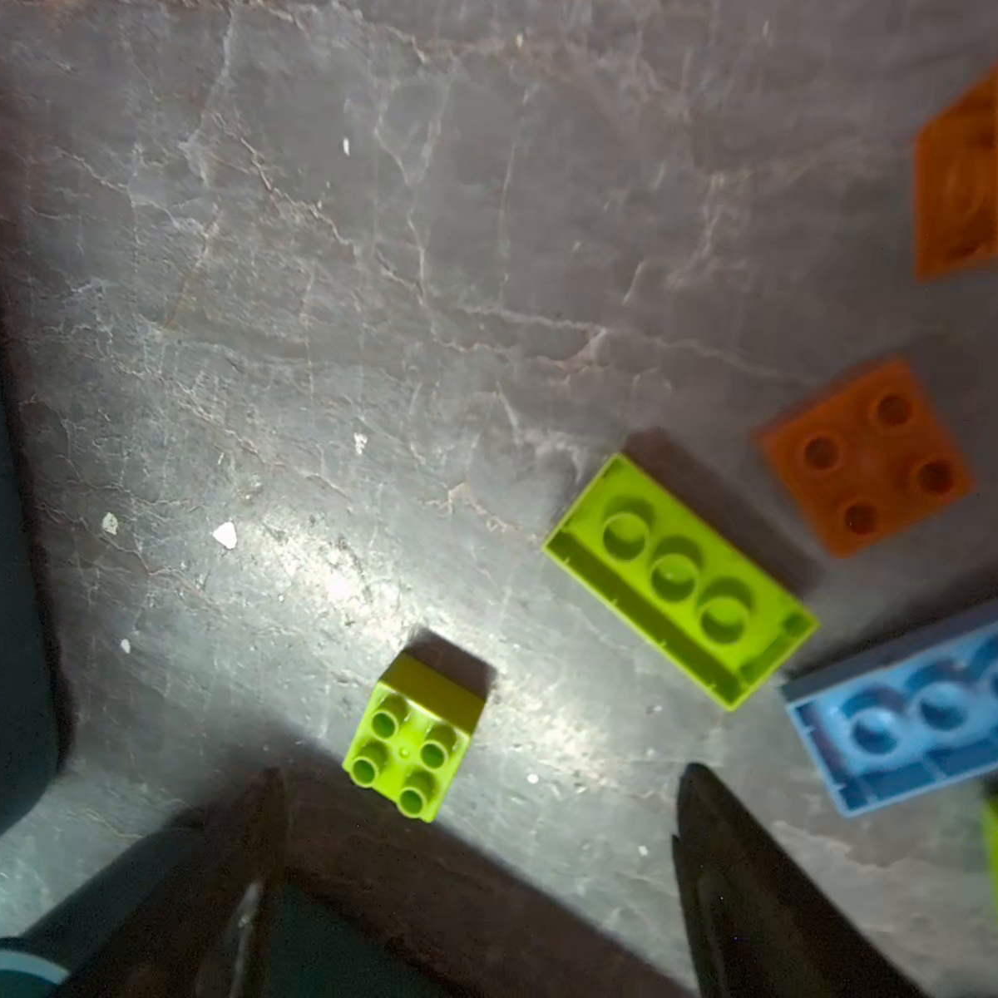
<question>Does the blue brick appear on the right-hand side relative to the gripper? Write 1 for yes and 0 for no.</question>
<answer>1</answer>
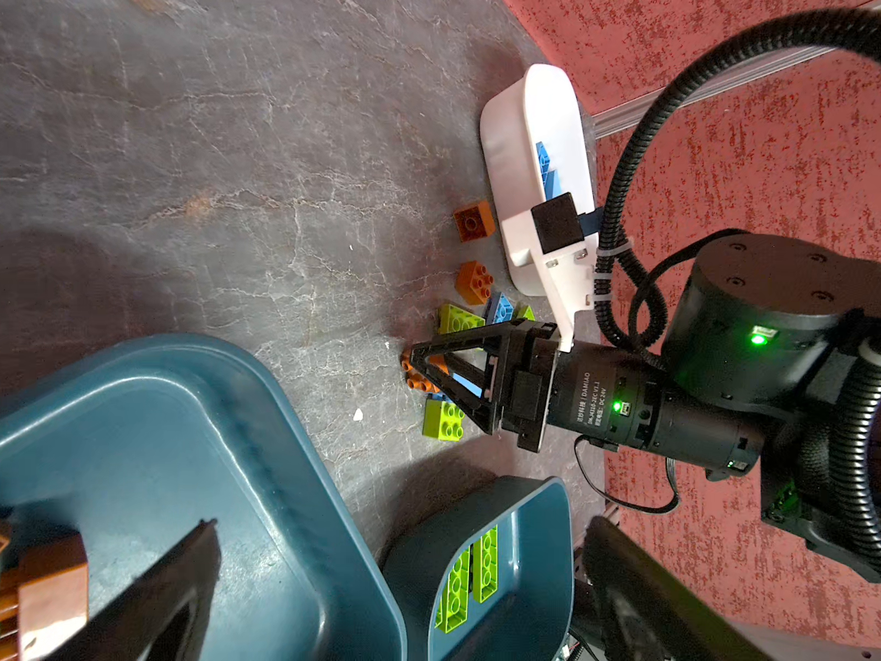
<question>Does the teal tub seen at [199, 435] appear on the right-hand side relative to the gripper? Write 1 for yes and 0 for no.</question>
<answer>0</answer>
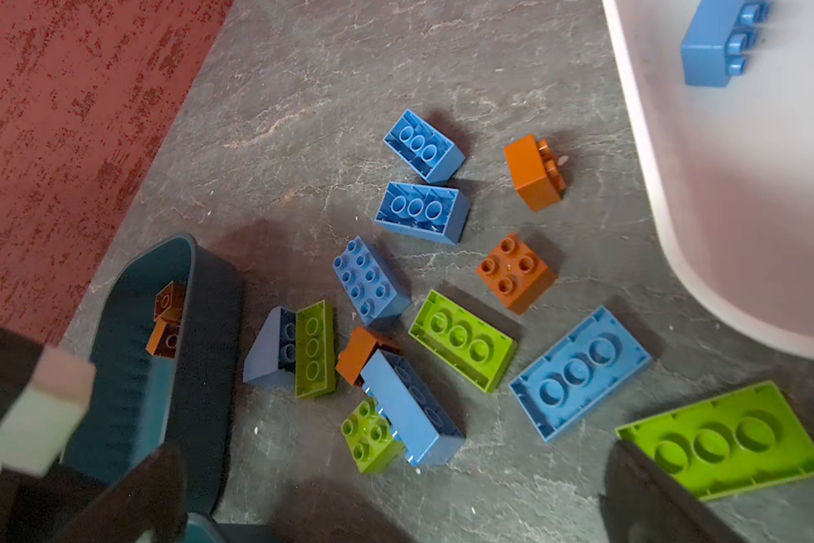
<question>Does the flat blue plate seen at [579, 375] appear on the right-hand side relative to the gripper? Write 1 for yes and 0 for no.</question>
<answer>1</answer>
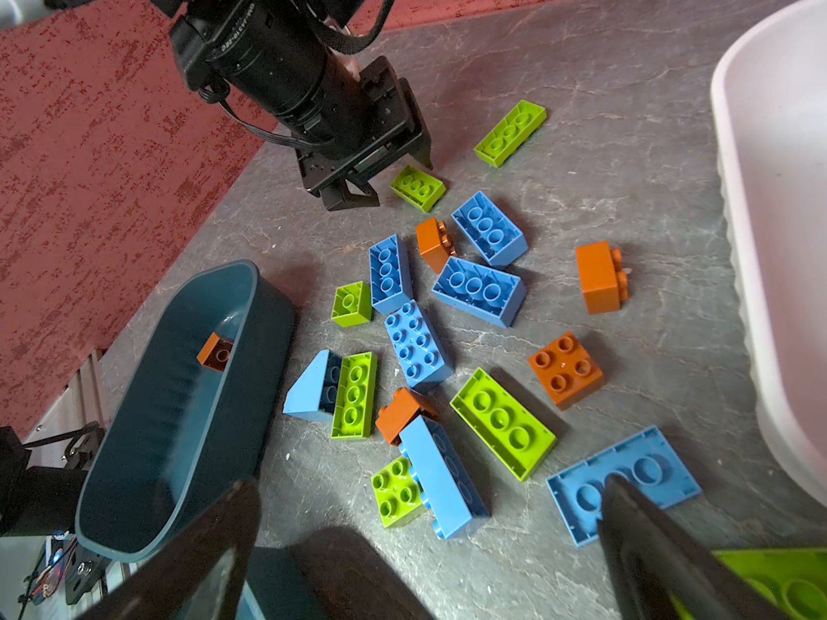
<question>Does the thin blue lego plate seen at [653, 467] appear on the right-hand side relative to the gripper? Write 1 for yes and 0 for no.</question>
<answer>1</answer>
